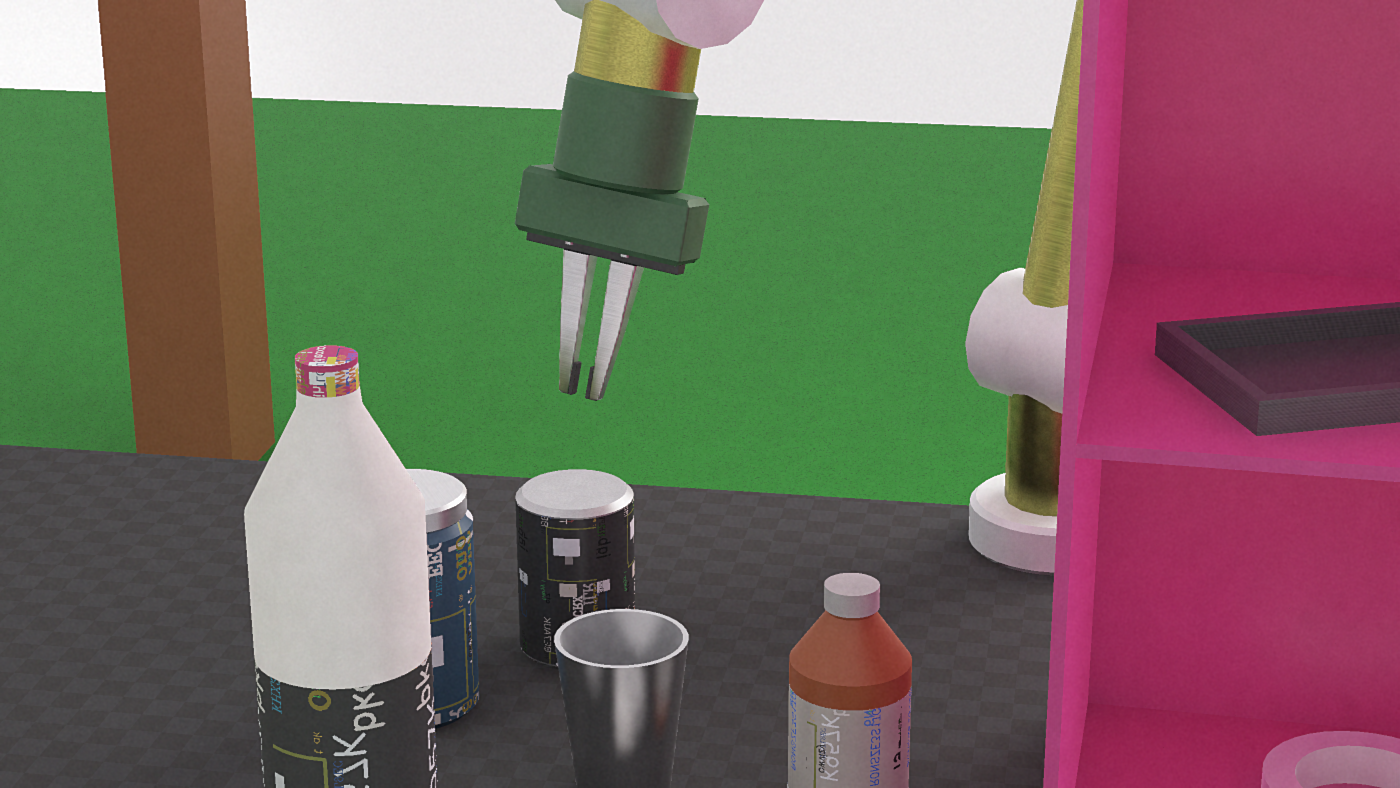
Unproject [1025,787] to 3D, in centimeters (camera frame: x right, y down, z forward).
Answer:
(18.7, 22.6, 143.3)

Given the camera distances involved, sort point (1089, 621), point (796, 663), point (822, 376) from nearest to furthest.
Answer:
point (796, 663) < point (1089, 621) < point (822, 376)

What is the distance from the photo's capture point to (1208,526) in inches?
57.51

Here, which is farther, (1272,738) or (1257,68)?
(1272,738)

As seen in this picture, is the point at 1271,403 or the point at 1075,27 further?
the point at 1075,27

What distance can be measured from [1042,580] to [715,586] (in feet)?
0.73

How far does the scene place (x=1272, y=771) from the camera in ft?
4.55

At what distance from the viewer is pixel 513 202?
5286mm

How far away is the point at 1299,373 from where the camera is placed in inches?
48.65

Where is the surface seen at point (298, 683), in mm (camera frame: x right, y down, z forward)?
(-195, 141, 1214)

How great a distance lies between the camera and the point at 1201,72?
1.37 m

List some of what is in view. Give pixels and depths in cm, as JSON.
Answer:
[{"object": "cup", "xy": [623, 699], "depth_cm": 136.9}, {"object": "bottle", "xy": [340, 596], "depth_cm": 119.5}]

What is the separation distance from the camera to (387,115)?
600.0cm

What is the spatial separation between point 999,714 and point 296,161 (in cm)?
428.9

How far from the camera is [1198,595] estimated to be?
1477mm

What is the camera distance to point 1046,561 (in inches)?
66.93

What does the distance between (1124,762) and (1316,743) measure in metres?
0.11

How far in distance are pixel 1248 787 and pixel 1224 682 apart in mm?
90
